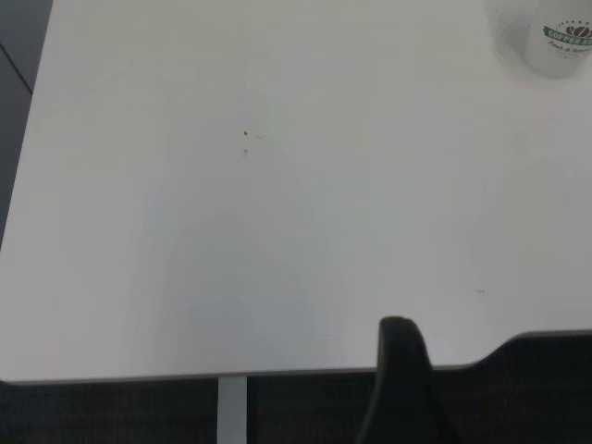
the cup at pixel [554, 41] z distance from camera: 54.9 cm
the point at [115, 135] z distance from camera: 56.4 cm
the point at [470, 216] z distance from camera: 52.0 cm
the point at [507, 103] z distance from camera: 57.5 cm
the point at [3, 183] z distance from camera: 105.3 cm
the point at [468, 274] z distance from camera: 49.6 cm
